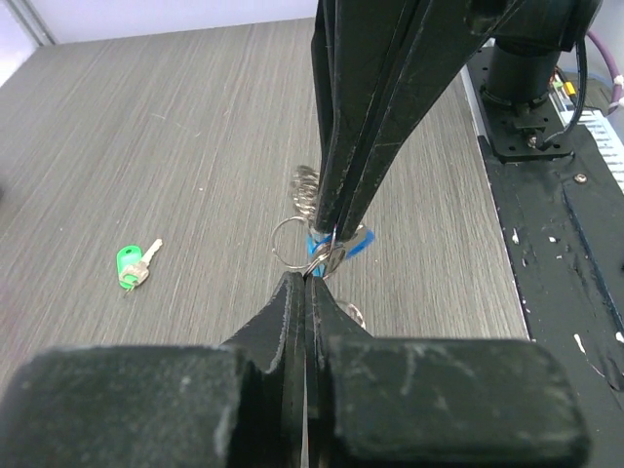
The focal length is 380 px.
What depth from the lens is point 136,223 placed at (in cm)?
38.5

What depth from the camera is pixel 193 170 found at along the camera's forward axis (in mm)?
423

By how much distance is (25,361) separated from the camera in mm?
310

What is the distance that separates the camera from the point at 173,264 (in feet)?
1.145

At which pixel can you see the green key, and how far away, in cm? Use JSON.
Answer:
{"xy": [134, 264], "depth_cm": 34.9}

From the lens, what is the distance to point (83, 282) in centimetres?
35.1

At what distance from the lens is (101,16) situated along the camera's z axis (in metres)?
0.669

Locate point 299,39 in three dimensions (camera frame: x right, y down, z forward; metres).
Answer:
(-0.019, -0.294, 0.569)

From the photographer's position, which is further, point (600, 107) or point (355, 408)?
point (600, 107)

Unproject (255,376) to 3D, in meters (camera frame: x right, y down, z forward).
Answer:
(-0.006, 0.015, 0.041)

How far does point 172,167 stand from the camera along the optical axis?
43.1 cm

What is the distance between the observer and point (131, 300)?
33.2 cm

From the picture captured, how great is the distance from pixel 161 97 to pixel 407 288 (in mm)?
423

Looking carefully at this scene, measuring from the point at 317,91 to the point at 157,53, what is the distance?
1.877 feet

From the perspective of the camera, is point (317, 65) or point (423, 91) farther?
point (317, 65)

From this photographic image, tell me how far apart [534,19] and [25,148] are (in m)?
0.590

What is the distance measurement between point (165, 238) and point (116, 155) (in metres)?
0.163

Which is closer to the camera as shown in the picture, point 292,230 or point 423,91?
point 423,91

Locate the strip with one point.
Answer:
(358,242)
